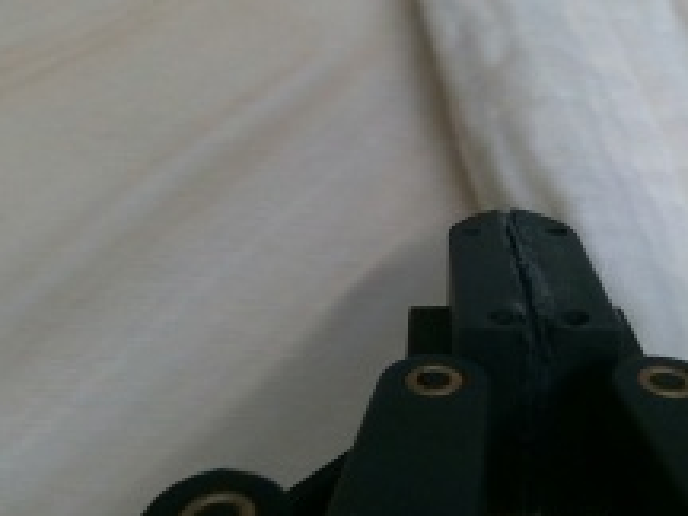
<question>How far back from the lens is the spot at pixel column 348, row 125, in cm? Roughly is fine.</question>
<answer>13 centimeters from the camera.</answer>
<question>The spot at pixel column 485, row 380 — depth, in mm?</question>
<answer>It's about 70 millimeters away.</answer>
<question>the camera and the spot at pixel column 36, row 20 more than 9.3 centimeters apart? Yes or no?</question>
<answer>yes</answer>
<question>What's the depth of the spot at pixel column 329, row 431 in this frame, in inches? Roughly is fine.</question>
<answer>Close to 4 inches.</answer>
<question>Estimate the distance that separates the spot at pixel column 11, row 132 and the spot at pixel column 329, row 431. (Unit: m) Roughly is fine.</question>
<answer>Roughly 0.08 meters in a straight line.</answer>
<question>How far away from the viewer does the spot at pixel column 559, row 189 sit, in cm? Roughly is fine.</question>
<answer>10 centimeters or so.</answer>
